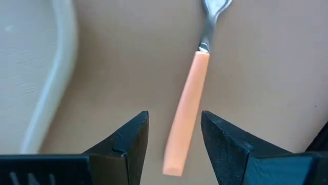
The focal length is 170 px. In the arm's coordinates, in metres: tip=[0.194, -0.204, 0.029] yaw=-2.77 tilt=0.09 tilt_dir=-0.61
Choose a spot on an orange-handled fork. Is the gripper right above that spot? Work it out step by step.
Orange-handled fork: at (186, 111)
Where the gripper would land: (177, 103)
Error right in the image ≈ 0.008 m
Error up in the image ≈ -0.005 m
Image right, in the arm's axes = (cos(yaw), sin(yaw)) = (cos(-2.77), sin(-2.77)) = (-0.932, -0.363)
Image up, in the arm's axes = (-sin(yaw), cos(yaw)) = (0.363, -0.932)
Move = error right × image right + error up × image up = 0.008 × (-0.932, -0.363) + (-0.005) × (0.363, -0.932) = (-0.009, 0.002) m
Goal = tip + move = (0.194, -0.204) + (-0.009, 0.002) = (0.185, -0.202) m
Distance to move = √((-0.009)² + 0.002²) = 0.009 m
Lined up (within 0.02 m)? 0.009 < 0.02, so yes
